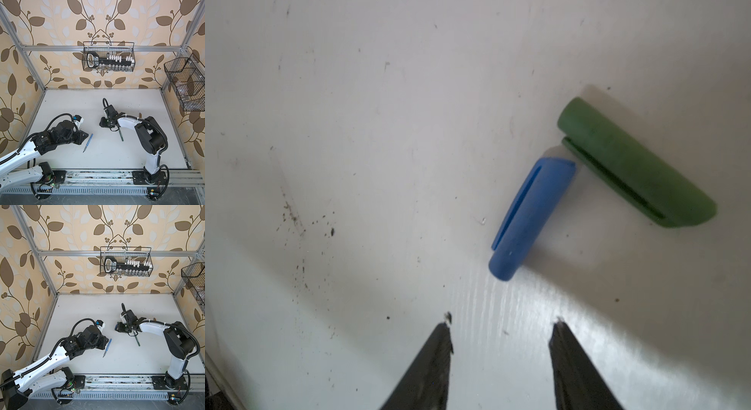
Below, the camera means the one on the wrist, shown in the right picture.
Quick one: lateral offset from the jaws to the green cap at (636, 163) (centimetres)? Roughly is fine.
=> Around 5 centimetres right.
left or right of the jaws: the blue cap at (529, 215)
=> Right, I think.
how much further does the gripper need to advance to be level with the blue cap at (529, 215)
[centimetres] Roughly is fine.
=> Something like 3 centimetres.
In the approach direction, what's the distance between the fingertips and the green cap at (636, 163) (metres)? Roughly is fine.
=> 0.02 metres in the pointing direction.
